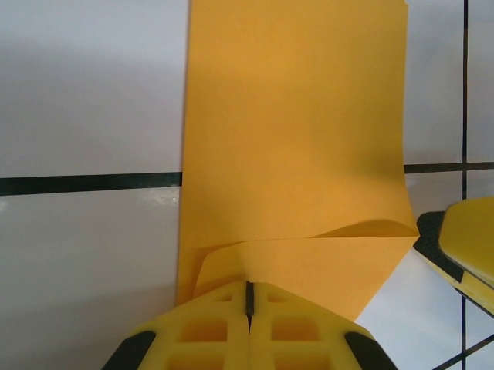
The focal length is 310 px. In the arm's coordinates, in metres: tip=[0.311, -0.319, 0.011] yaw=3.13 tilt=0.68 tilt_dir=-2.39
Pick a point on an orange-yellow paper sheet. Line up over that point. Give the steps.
Orange-yellow paper sheet: at (296, 204)
Where the gripper would land: (244, 294)
Error right in the image: about 0.020 m
Error up in the image: about 0.028 m
Image right, in the arm's axes = (cos(yaw), sin(yaw)) = (cos(3.13), sin(3.13)) = (-1.000, 0.012)
Image up, in the arm's axes = (-sin(yaw), cos(yaw)) = (-0.012, -1.000)
Move = error right * image right + error up * image up = 0.020 * (-1.000, 0.012) + 0.028 * (-0.012, -1.000) = (-0.020, -0.028) m
Goal = tip + move = (0.311, -0.319) + (-0.020, -0.028) = (0.291, -0.347) m
Length of the move = sqrt((-0.020)^2 + (-0.028)^2) = 0.034 m
Already lined up (within 0.02 m)? 0.034 >= 0.02, so no
